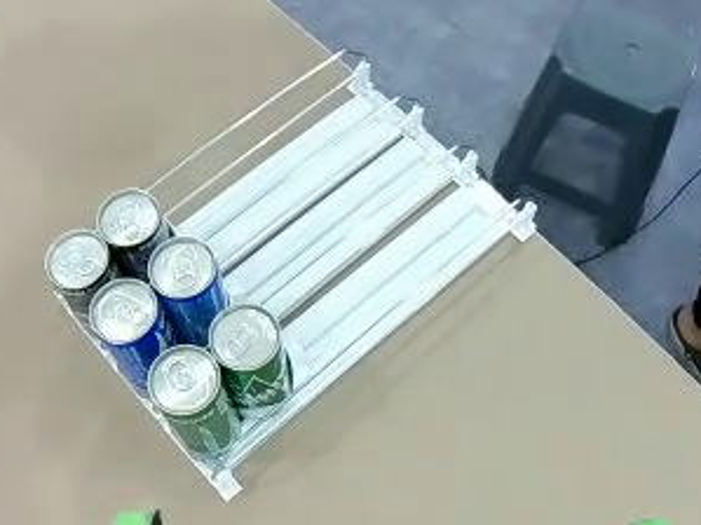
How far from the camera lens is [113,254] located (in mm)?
662

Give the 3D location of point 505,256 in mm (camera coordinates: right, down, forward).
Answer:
(144, -6, 781)

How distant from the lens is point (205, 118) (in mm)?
854

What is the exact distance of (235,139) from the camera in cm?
84.1

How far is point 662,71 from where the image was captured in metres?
1.476

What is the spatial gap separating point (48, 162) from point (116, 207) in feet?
0.717

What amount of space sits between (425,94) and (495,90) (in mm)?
173

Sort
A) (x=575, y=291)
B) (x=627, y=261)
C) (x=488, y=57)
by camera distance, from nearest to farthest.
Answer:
1. (x=575, y=291)
2. (x=627, y=261)
3. (x=488, y=57)

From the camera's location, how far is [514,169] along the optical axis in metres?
1.748

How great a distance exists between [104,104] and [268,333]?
0.402 m

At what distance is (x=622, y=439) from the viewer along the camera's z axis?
2.295 ft

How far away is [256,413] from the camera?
679 mm

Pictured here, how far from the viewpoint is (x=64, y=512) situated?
2.207 feet

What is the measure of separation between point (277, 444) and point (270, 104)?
355 mm

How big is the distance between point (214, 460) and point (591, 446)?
1.056 feet

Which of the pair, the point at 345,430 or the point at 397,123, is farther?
the point at 397,123

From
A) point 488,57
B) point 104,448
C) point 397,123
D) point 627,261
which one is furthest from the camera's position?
point 488,57

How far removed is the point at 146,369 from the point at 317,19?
1590mm

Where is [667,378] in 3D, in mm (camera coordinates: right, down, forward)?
(287, 104, 725)

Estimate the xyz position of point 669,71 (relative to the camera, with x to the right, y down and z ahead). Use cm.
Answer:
(59.3, -36.2, 147.6)

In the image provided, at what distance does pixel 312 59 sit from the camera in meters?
0.887

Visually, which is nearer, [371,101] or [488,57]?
[371,101]

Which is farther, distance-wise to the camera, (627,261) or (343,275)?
(627,261)
